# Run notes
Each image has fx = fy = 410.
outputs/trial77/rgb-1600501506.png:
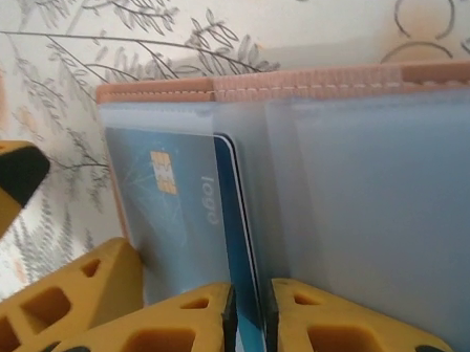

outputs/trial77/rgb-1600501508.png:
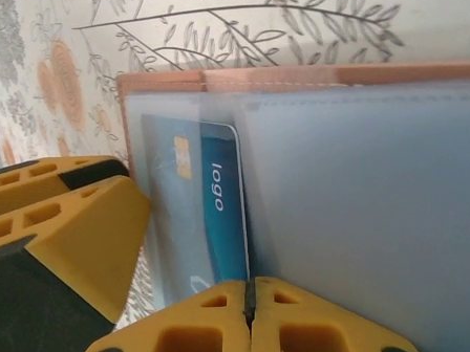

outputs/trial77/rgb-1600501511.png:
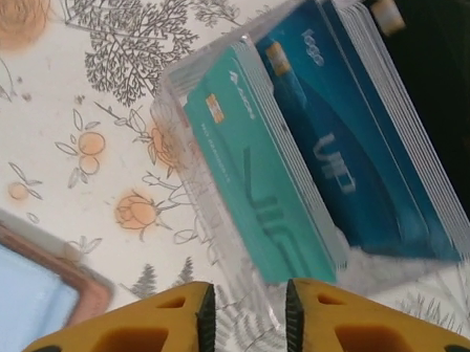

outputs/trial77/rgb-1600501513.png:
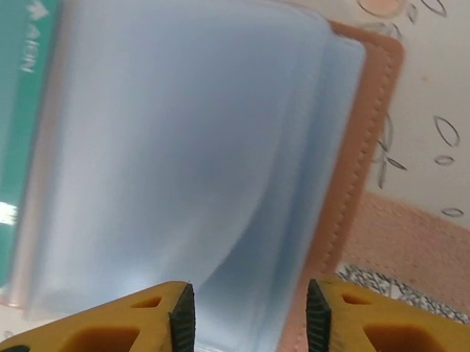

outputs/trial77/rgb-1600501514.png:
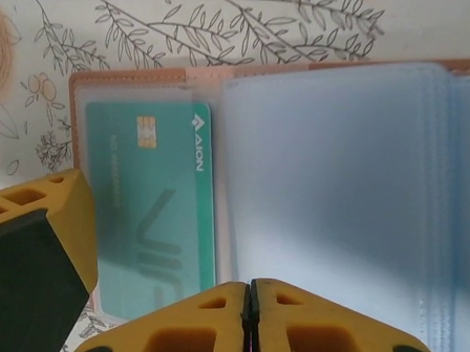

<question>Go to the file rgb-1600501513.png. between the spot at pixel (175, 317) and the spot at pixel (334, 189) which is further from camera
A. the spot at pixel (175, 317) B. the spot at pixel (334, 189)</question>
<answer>B. the spot at pixel (334, 189)</answer>
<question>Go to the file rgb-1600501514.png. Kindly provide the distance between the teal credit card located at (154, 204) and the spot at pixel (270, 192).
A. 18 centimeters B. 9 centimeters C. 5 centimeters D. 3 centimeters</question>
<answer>C. 5 centimeters</answer>
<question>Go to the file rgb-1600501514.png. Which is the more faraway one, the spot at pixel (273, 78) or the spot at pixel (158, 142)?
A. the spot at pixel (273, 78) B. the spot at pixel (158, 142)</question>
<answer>B. the spot at pixel (158, 142)</answer>
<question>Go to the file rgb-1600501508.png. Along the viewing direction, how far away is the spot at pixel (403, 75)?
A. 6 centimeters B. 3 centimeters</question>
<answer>A. 6 centimeters</answer>
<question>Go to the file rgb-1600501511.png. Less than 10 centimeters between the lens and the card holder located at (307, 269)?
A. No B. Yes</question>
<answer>A. No</answer>
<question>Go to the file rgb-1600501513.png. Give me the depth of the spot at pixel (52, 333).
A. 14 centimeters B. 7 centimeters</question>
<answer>B. 7 centimeters</answer>
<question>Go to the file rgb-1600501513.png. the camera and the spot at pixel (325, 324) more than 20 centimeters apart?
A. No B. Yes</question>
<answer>A. No</answer>
